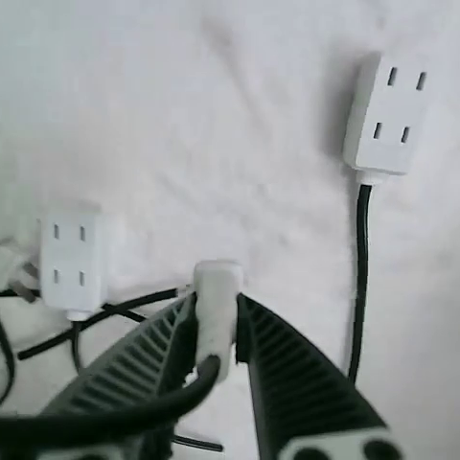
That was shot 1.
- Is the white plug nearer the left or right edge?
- right
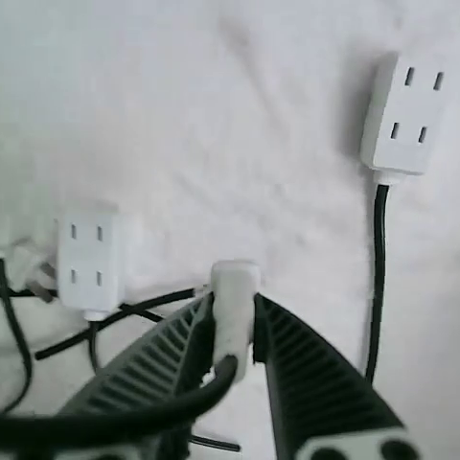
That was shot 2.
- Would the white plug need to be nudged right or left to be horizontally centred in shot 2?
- left
